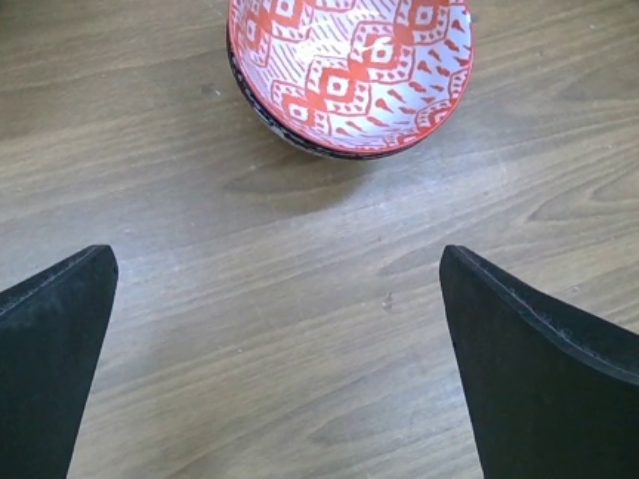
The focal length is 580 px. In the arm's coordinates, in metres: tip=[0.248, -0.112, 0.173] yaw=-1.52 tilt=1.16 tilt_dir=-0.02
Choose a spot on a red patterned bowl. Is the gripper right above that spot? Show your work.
Red patterned bowl: at (349, 25)
Where the gripper would land: (236, 308)
Gap right in the picture ≈ 0.052 m
Gap up in the picture ≈ 0.146 m
Picture right, in the arm's axes = (cos(yaw), sin(yaw)) = (cos(-1.52), sin(-1.52)) = (0.051, -0.999)
Picture up, in the arm's axes = (-sin(yaw), cos(yaw)) = (0.999, 0.051)
Move = gap right × picture right + gap up × picture up = 0.052 × (0.051, -0.999) + 0.146 × (0.999, 0.051) = (0.149, -0.045) m
Target = tip + move = (0.248, -0.112) + (0.149, -0.045) = (0.397, -0.157) m
Length of the move = √(0.149² + (-0.045)²) = 0.156 m
Lined up (within 0.02 m)? 0.156 ≥ 0.02, so no
